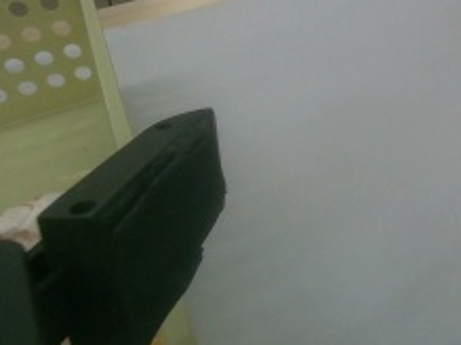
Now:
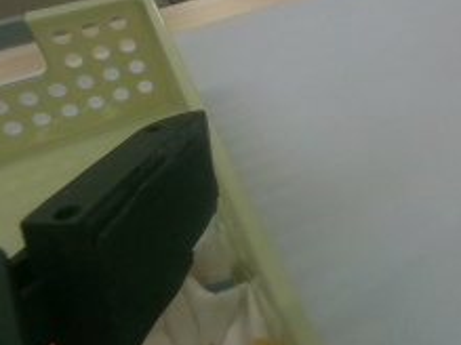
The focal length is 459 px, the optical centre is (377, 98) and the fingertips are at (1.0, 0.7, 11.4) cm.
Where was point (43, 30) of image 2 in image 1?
out of view
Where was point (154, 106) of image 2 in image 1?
[92, 93]
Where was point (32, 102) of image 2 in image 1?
out of view
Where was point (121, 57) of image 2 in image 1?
[54, 40]
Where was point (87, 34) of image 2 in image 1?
[16, 14]
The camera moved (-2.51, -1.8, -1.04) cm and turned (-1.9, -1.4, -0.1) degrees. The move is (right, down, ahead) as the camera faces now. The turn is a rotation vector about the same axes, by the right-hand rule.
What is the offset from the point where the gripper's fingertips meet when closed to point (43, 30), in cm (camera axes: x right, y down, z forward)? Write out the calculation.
In image 1: out of view, so can't triangulate
Estimated depth ≈ 25.3 cm
Right of the camera ≈ -18.7 cm
Down from the camera ≈ -3.8 cm
From the fingertips = (right, down, depth) − fingertips = (-18.7, -3.8, 25.3) − (1.0, 0.7, 11.4) = (-19.7, -4.5, 13.9) cm
Is that point where the fingertips would close? no
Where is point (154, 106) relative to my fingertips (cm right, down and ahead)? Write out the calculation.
In image 1: (92, 93)
Lens distortion: small
Corrected for the turn = (92, 93) rotated by (1.9, 1.4, 0.1) degrees = (107, 77)
Disparity in x = 107 − 154 = -47 px
Pixels from centre = 107 − 377 = -270 px
Depth = (focal length × move right − pixels from centre × move ahead) ÷ disparity = (459 × (-2.51) − (-270) × (-1.04)) ÷ (-47) = (-1152.09 − 280.8) ÷ (-47) = -1432.89 ÷ (-47) = 30.5 cm
Right of the camera = (x − centre x) × depth ÷ focal length = (154 − 377) × 30.5 ÷ 459 = -14.8 cm
Down from the camera = (y − centre y) × depth ÷ focal length = (106 − 98) × 30.5 ÷ 459 = 0.5 cm
From the fingertips = (right, down, depth) − fingertips = (-14.8, 0.5, 30.5) − (1.0, 0.7, 11.4) = (-15.8, -0.2, 19.1) cm
Is that point where the fingertips would close? no
